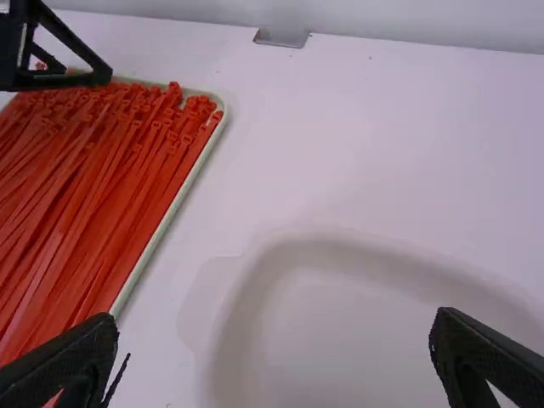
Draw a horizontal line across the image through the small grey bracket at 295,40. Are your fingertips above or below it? below
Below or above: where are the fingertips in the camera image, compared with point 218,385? above
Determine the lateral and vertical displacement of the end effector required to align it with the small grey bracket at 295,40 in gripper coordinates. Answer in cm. 2.4 to the right, 8.0 up
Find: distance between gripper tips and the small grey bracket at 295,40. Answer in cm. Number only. 38.7
